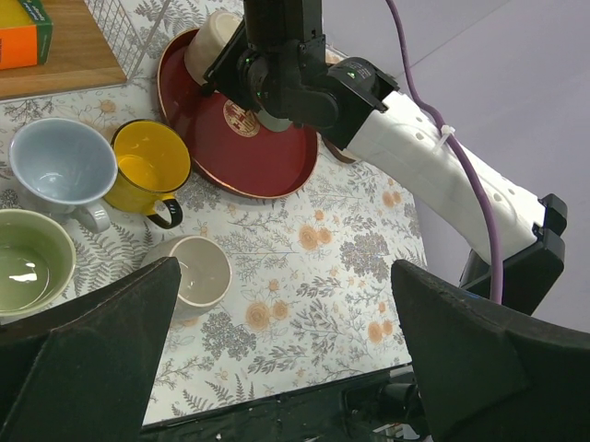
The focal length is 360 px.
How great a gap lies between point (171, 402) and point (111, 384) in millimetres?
371

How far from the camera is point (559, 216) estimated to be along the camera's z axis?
1.077ft

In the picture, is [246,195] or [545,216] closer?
[545,216]

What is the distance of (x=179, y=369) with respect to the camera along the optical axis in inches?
16.97

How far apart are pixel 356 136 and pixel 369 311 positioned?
1.406 feet

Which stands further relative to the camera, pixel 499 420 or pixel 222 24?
pixel 222 24

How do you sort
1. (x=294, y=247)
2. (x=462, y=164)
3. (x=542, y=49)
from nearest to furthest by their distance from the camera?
(x=462, y=164) → (x=294, y=247) → (x=542, y=49)

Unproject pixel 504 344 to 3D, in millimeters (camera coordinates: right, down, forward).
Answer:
(44, 24, 73)

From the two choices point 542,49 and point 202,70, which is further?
point 542,49

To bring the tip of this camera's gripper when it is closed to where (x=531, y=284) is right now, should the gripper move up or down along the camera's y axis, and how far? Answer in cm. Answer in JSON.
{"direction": "down", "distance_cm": 3.4}

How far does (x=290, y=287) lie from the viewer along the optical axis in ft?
1.880

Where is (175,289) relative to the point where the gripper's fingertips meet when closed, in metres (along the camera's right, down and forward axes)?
(-0.044, 0.009, -0.002)

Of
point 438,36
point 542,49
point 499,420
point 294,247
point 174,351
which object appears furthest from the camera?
point 438,36

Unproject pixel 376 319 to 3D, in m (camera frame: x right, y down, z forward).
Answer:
(0.168, 0.179, 0.682)

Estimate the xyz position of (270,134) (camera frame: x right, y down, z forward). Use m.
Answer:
(-0.030, -0.157, 0.634)

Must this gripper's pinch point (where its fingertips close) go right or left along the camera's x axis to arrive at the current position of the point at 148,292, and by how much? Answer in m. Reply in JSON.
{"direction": "left", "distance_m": 0.044}

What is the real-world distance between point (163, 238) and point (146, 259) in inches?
2.33

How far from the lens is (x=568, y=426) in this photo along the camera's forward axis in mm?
60

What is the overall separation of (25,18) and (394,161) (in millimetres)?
386

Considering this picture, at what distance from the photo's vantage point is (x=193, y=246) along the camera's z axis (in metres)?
0.416

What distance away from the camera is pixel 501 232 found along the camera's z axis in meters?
0.311

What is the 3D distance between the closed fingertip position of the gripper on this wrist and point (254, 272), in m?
0.395

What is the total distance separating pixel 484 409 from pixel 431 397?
3.1 cm

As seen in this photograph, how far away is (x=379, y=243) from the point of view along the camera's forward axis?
0.752m

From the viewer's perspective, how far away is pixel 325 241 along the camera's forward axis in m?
0.653

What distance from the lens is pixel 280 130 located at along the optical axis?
64.6cm

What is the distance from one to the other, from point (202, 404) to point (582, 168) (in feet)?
2.523
